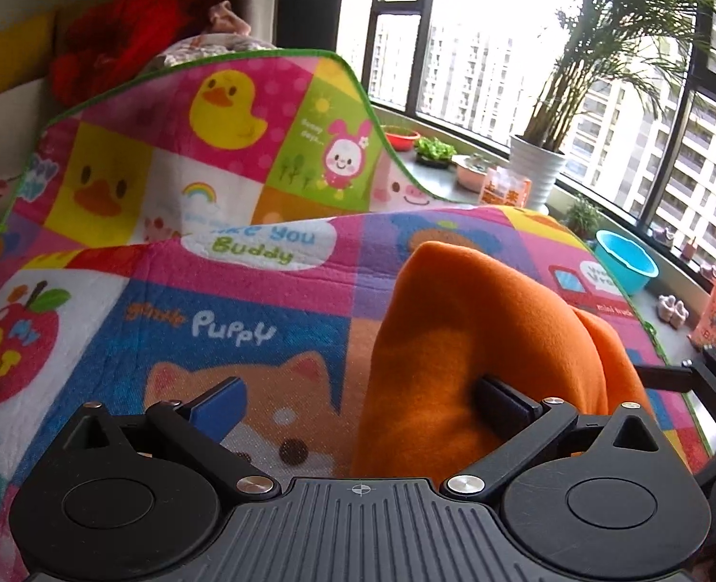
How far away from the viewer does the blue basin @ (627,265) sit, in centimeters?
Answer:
Depth: 122 cm.
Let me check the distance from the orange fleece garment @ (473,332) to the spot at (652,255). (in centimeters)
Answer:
That's roughly 190 cm.
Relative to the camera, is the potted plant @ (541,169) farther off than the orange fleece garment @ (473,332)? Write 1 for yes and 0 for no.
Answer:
1
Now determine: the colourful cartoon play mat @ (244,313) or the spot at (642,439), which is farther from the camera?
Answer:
The colourful cartoon play mat @ (244,313), it's more distant.
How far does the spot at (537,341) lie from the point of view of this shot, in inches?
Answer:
5 in or so.
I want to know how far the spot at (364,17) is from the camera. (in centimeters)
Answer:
Roughly 262 cm from the viewpoint.
